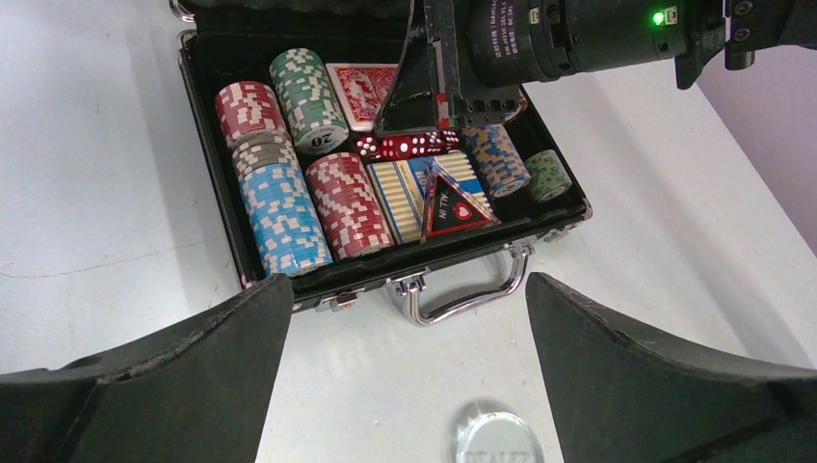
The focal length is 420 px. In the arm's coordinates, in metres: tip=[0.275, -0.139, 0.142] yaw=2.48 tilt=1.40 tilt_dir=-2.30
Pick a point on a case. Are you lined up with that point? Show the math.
Case: pixel (239, 36)
Where the gripper would land if lowered vertically: (324, 357)
Error right in the picture ≈ -0.091 m
Error up in the picture ≈ 0.203 m
Picture right, in the arm's axes = (cos(yaw), sin(yaw)) = (cos(2.48), sin(2.48)) = (-0.789, 0.614)
Picture up, in the arm's axes = (-sin(yaw), cos(yaw)) = (-0.614, -0.789)
Move = error right · picture right + error up · picture up = -0.091 · (-0.789, 0.614) + 0.203 · (-0.614, -0.789) = (-0.053, -0.216) m
Target = tip + move = (0.275, -0.139) + (-0.053, -0.216) = (0.222, -0.355) m
Distance to move = √((-0.053)² + (-0.216)²) = 0.222 m
Lined up (within 0.02 m)? 0.222 ≥ 0.02, so no
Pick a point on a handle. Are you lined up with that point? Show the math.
Handle: pixel (520, 248)
Where the gripper would land if lowered vertically: (324, 357)
Error right in the picture ≈ 0.139 m
Error up in the picture ≈ 0.089 m
Picture right, in the arm's axes = (cos(yaw), sin(yaw)) = (cos(2.48), sin(2.48)) = (-0.789, 0.614)
Picture up, in the arm's axes = (-sin(yaw), cos(yaw)) = (-0.614, -0.789)
Move = error right · picture right + error up · picture up = 0.139 · (-0.789, 0.614) + 0.089 · (-0.614, -0.789) = (-0.164, 0.015) m
Target = tip + move = (0.275, -0.139) + (-0.164, 0.015) = (0.111, -0.124) m
Distance to move = √((-0.164)² + 0.015²) = 0.165 m
Lined up (within 0.02 m)? 0.165 ≥ 0.02, so no
